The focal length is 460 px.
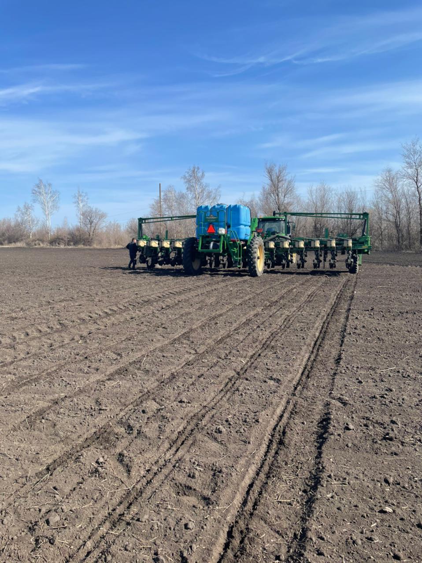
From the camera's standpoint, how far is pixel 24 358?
20.4 ft

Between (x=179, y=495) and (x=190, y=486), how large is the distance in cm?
13

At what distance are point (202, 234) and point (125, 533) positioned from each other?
1475cm

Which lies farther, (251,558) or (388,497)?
(388,497)

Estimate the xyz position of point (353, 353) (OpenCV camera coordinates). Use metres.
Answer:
(2.05, 1.03, 6.65)

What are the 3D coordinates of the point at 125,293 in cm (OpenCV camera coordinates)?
(-228, 32, 1238)

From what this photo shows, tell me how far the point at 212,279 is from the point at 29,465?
13.3m

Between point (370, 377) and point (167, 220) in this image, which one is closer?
point (370, 377)

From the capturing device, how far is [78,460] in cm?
360

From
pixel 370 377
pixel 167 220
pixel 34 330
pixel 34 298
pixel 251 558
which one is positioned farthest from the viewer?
pixel 167 220

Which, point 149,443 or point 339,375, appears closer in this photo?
point 149,443

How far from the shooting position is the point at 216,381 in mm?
5445

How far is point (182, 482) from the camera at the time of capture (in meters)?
3.32

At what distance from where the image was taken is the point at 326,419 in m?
4.38

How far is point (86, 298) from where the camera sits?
36.9 feet

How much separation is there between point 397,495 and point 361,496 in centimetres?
27

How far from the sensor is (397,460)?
3.65 m

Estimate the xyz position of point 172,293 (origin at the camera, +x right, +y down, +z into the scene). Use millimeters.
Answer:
(-1060, 333, 12742)

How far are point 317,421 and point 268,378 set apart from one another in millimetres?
1232

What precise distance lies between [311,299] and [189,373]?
6.83m

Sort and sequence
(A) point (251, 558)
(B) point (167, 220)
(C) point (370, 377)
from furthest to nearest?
(B) point (167, 220)
(C) point (370, 377)
(A) point (251, 558)

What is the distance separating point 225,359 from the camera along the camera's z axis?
251 inches

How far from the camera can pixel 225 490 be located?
10.6 ft
